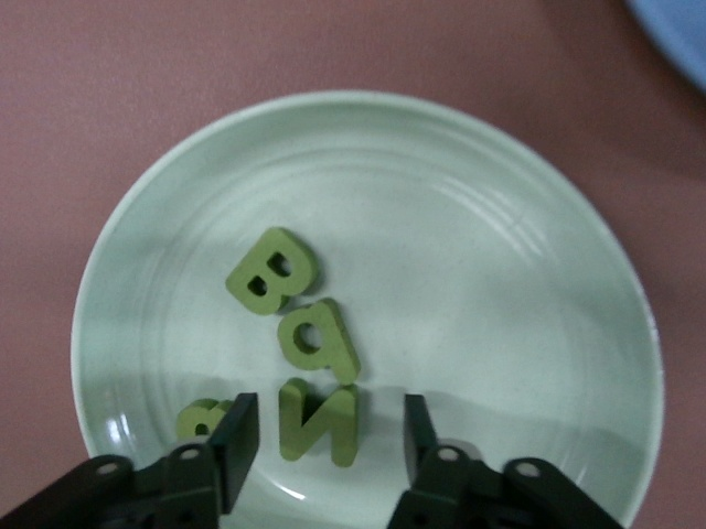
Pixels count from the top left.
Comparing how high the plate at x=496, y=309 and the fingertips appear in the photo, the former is higher.
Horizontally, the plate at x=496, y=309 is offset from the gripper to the right.
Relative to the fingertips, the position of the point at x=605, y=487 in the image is lower.
